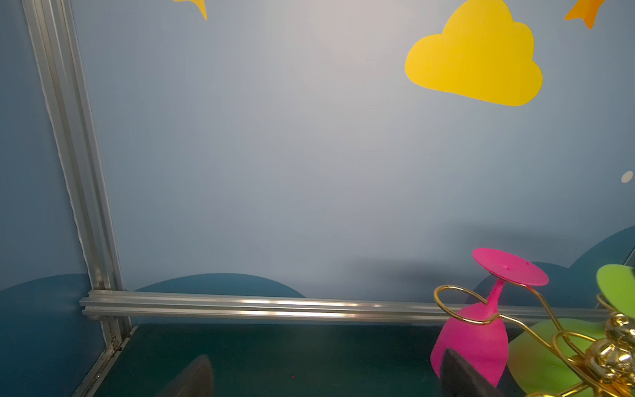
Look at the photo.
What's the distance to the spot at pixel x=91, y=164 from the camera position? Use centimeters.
Around 41.5cm
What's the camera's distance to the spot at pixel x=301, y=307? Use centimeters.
Around 49.6cm
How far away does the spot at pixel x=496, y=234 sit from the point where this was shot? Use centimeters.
Around 54.5cm
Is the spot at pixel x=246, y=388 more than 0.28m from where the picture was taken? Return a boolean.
True
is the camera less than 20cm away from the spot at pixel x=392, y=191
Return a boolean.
False
